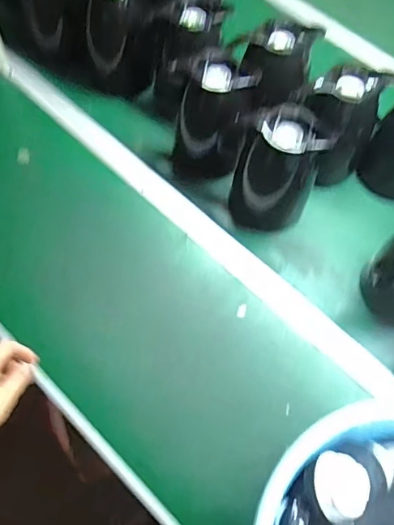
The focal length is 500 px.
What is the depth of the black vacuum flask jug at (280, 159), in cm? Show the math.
Endpoints: (293, 103), (265, 232)
Physical size: about 20.9 cm
Size in pixels = sqrt((293 - 265)^2 + (232 - 103)^2) = 132 px
Distance = focal length * physical size / size in pixels = 500 * 20.9 / 132 = 79.2 cm
